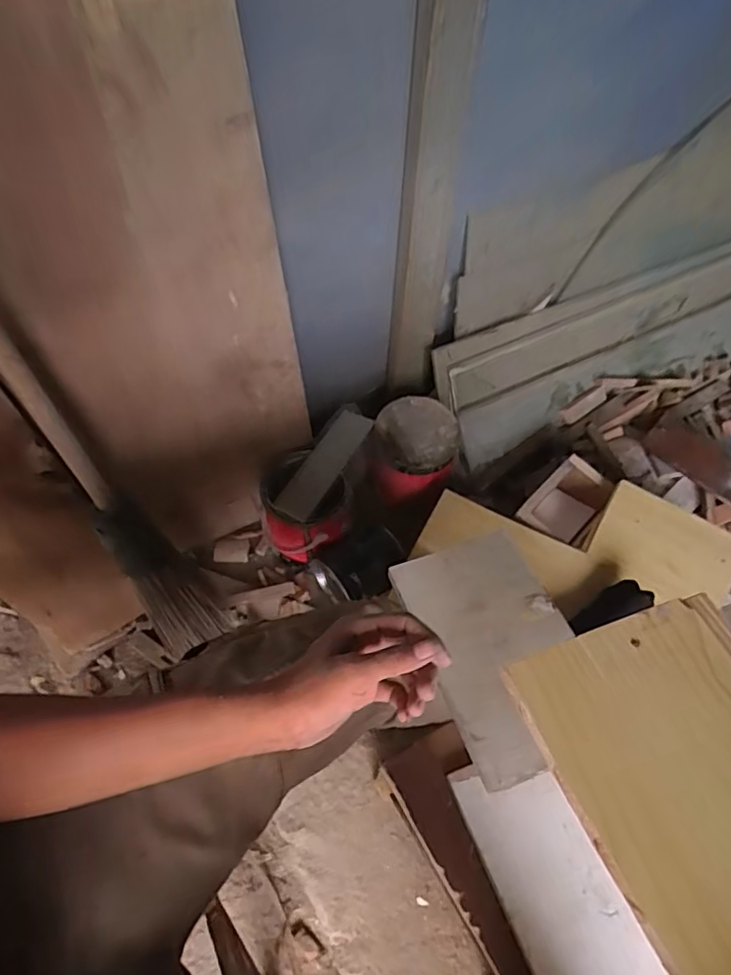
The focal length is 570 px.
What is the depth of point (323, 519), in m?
0.935
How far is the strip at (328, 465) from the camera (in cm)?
98.0
